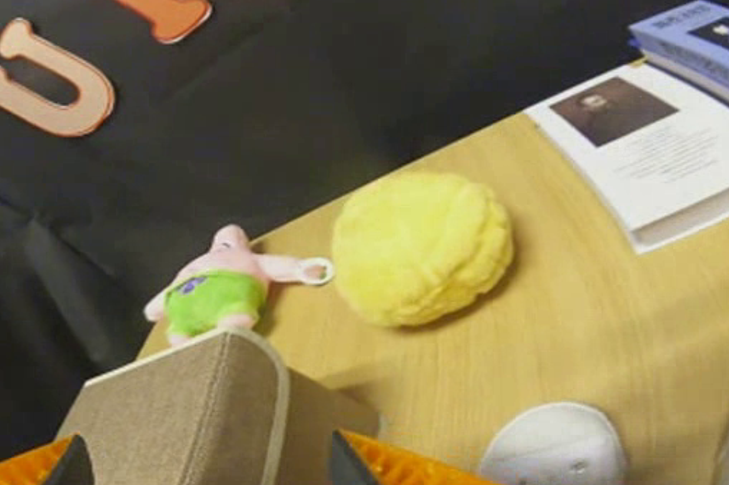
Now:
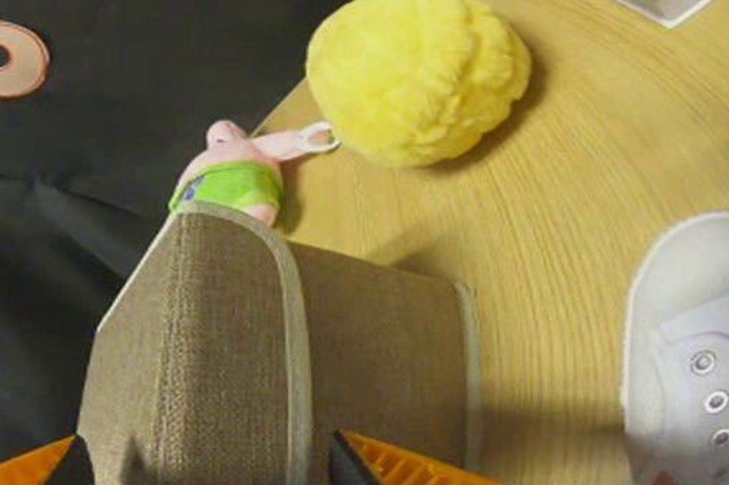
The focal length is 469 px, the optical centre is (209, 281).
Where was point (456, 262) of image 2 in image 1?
[385, 399]
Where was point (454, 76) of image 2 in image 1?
[447, 272]
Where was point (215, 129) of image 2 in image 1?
[224, 232]
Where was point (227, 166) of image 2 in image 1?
[229, 274]
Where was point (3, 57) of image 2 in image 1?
[71, 98]
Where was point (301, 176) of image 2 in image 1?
[284, 297]
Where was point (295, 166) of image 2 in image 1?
[283, 288]
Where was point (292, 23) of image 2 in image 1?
[323, 158]
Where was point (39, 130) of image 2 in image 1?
[61, 172]
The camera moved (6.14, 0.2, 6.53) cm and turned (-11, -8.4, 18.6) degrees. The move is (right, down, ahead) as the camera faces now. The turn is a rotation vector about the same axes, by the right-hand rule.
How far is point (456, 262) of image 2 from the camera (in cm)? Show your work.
Same point in image 1: (385, 399)
Lens distortion: too large to triangulate
Depth ≈ 24.5 cm
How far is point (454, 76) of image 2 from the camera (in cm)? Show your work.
Same point in image 1: (447, 272)
Lens distortion: too large to triangulate
Depth ≈ 20.3 cm
